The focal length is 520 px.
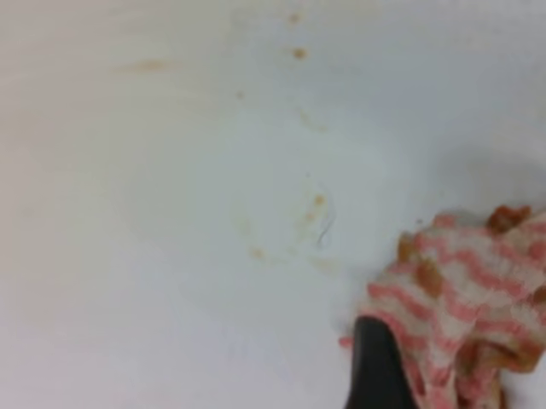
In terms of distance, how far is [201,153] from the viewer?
0.993 ft

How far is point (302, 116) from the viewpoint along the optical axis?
11.96 inches

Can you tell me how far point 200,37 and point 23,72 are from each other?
0.110m

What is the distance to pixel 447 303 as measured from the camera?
23.7cm

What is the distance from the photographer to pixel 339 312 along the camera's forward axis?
277 millimetres

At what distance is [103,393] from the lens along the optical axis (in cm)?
27.7

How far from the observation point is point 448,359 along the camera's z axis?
0.768 feet

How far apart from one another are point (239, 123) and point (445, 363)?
0.557 feet

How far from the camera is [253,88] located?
31.0 cm

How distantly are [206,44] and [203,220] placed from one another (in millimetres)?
110

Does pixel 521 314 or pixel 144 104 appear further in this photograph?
pixel 144 104

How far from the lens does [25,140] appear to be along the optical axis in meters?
0.311

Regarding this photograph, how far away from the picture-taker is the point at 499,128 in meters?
0.292

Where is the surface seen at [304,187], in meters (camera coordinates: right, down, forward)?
(0.023, -0.019, 0.294)

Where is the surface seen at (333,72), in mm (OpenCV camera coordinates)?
(41, -88, 309)

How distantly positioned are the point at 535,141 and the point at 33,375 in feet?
0.989

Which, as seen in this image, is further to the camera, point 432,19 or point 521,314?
point 432,19

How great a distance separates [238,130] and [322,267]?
0.094 m

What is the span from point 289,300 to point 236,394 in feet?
0.183

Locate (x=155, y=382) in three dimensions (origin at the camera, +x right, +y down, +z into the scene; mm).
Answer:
(-57, 86, 276)
